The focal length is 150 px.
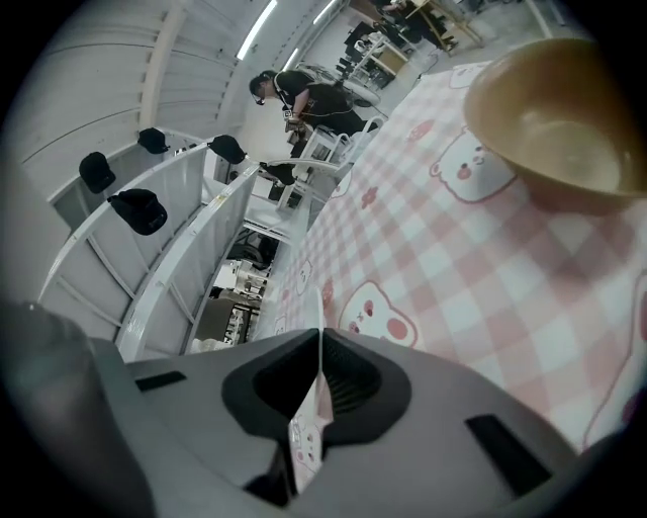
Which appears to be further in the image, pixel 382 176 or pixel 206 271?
pixel 206 271

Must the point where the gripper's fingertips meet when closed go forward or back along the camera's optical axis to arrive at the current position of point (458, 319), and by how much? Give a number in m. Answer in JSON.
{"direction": "back", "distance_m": 0.036}

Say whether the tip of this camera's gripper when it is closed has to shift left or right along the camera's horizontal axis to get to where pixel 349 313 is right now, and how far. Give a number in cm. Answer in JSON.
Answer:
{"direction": "right", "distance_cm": 3.4}

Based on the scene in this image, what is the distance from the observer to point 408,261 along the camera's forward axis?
0.387 ft

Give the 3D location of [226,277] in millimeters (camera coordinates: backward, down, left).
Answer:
(-3342, 534, 2395)

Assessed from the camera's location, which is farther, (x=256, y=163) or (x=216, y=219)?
(x=256, y=163)

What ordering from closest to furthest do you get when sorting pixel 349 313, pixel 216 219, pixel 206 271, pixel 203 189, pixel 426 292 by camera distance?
pixel 426 292, pixel 349 313, pixel 216 219, pixel 206 271, pixel 203 189

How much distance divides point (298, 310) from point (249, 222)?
4.420 ft

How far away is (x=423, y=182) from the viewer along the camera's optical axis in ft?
0.407

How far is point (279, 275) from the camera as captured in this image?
76.5 centimetres

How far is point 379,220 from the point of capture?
16.9 cm

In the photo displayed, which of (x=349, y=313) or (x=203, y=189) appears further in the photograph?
(x=203, y=189)

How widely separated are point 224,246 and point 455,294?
4.081 ft

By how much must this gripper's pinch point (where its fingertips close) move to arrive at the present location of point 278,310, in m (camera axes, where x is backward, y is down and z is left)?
(-0.325, 0.109, 0.131)

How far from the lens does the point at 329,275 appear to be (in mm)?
235

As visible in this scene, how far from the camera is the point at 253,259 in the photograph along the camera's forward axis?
1683mm

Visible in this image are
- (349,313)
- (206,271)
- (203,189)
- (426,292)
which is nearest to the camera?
(426,292)

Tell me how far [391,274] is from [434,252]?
42 mm

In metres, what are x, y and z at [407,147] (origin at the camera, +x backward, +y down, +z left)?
(-0.154, -0.137, -0.105)

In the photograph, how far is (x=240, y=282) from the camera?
3.301 metres

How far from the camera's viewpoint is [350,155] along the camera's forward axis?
2.019 ft

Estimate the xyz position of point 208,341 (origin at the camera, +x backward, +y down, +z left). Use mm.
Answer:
(-346, 250, 338)

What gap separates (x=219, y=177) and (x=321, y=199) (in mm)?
4402

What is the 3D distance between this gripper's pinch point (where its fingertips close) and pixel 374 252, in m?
0.099

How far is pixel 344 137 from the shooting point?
96.1 cm

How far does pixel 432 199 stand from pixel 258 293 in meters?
4.417

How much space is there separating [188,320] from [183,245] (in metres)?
0.538
